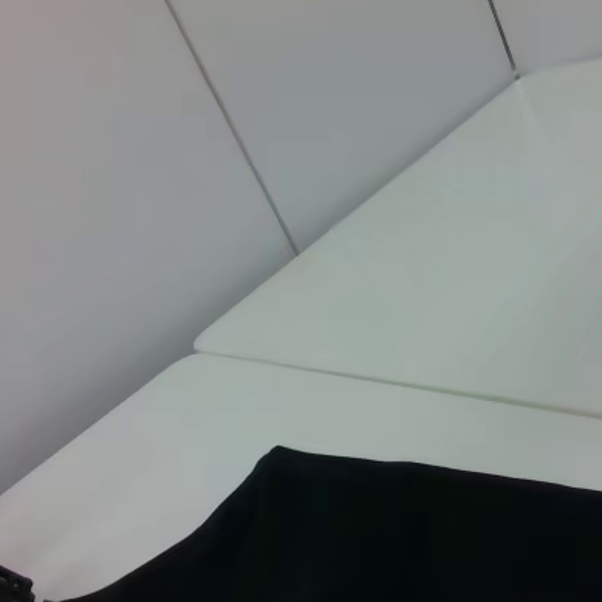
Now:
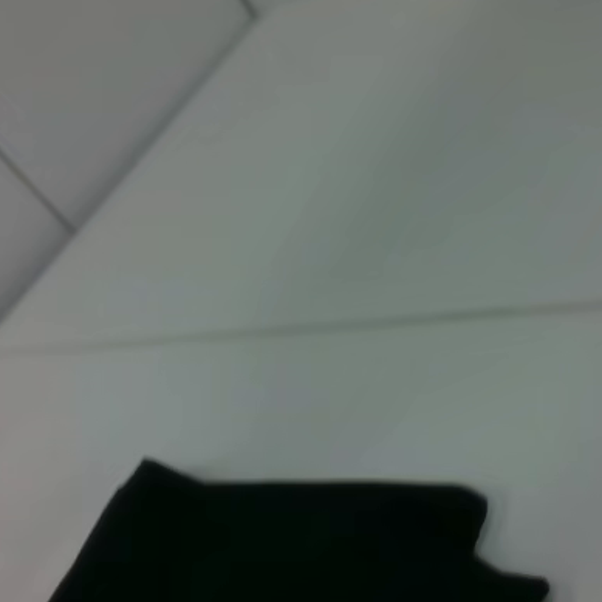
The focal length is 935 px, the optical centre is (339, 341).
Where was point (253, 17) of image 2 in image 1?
[515, 76]
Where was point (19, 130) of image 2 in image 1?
[271, 146]
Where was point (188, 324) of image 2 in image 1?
[405, 369]
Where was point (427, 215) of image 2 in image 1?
out of view
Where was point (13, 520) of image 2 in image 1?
[199, 521]
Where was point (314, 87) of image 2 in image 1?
[573, 159]
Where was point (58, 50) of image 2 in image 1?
[324, 77]
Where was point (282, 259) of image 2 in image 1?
[517, 325]
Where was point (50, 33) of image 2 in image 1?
[321, 60]
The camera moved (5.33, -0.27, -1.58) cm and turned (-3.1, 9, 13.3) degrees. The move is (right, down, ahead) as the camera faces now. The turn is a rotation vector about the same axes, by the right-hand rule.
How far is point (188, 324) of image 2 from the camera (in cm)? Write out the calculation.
Match in image 1: (405, 369)
Lens distortion: small
Without the rotation = (405, 369) rotated by (3.1, -9, -13.3) degrees = (258, 320)
Shift in x = 258 - 188 = 70 px
Pixels from centre = 258 - 339 = -81 px
Depth = (focal length * move right - pixels from centre * move ahead) / shift = (935 * 5.33 - (-81) * (-1.58)) / 70 = (4983.55 - 127.98) / 70 = 4855.57 / 70 = 69.4 cm
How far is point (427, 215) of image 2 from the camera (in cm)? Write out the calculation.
Match in image 1: out of view, so can't triangulate
Estimated depth: about 61.5 cm
